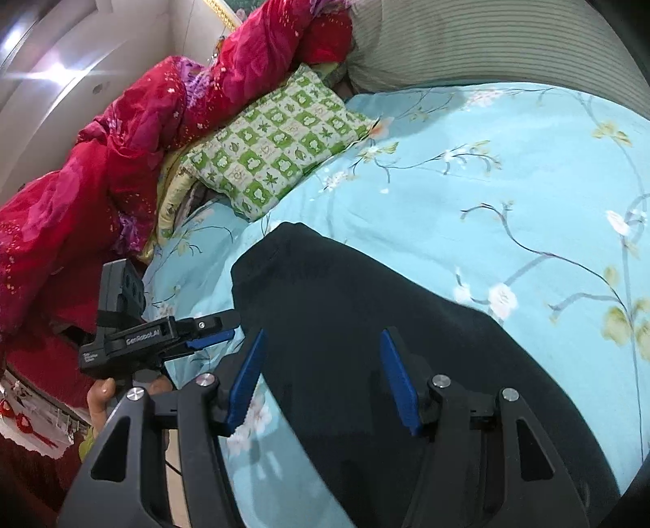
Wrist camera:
> Which is at less depth: the spot at x=439, y=291 or the spot at x=140, y=271?
spot at x=439, y=291
> So how far away from us is the spot at x=454, y=284 in this picture in inches?
7.6
> Which of the spot at x=391, y=254 or the spot at x=332, y=59 is the shorter distance from the camera?
spot at x=391, y=254
> Please tell me the depth of the spot at x=493, y=258 as seen from the camera. I need it in inches.
7.2
> Could you estimate how far the spot at x=183, y=248 is from the camera in inches?
16.7
